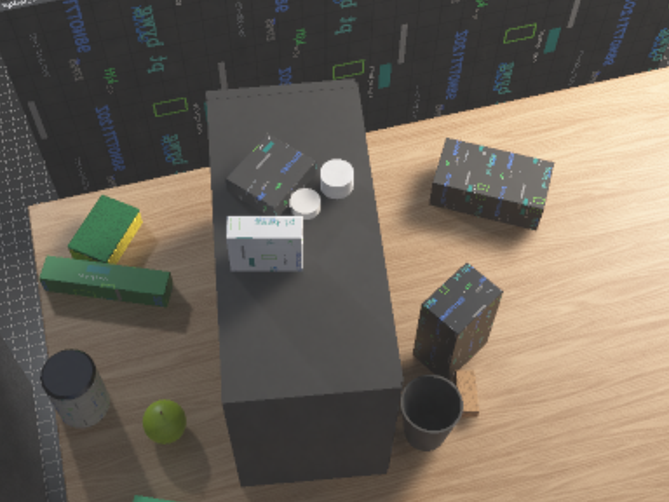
Comparing the can at (75,387) and the sponge at (105,232), the more distant object is the sponge.
Comparing the point at (180,18) and the point at (298,122), the more distant object is the point at (180,18).
Comparing the point at (204,356) and the point at (307,295), the more distant object is the point at (204,356).
Comparing the box at (107,281) and the point at (342,281), the more distant object is the box at (107,281).
